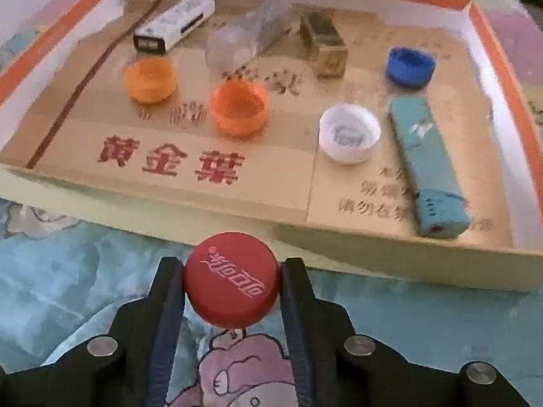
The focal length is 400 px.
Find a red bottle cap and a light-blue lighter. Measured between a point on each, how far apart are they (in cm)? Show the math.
Red bottle cap: pixel (233, 283), depth ≈ 11.4 cm
Light-blue lighter: pixel (424, 165), depth ≈ 17.5 cm
Gap across the image ≈ 9.6 cm
Depth gap = 17.5 - 11.4 = 6.1 cm
Total distance = √(gap across the image² + depth gap²) = √(9.6² + 6.1²) = 11.4 cm
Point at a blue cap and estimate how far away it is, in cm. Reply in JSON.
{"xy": [411, 66], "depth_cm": 22.1}
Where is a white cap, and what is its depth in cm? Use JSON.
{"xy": [349, 133], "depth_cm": 19.2}
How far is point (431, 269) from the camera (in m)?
0.138
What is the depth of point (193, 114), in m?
0.219
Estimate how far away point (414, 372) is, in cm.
7.2
